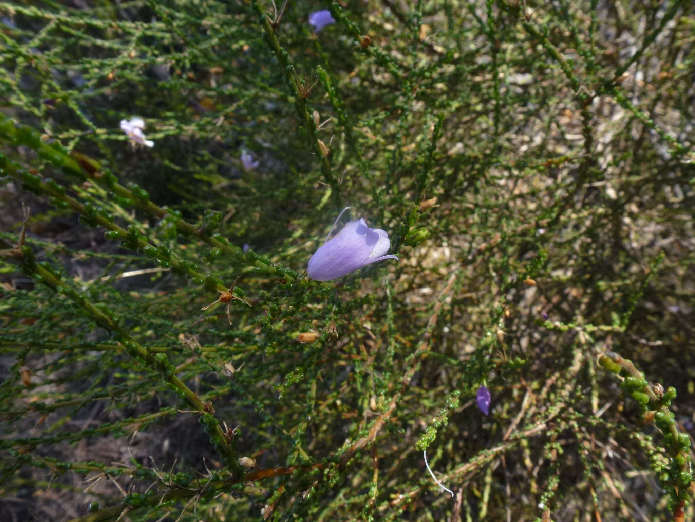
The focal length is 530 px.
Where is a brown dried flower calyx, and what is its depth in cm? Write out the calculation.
Pixel: (227, 299)
Edge pixels: (201, 309), (238, 280)
Size in the image = √((238 − 201)² + (309 − 280)²) = 47 px
Actual size ≈ 1.1 cm
Distance from the camera = focal length × actual size ÷ size in the image = 530 × 1.1 ÷ 47 = 12.4 cm
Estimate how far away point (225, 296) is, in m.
0.122
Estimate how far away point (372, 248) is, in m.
0.139
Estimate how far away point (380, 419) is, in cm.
16.2
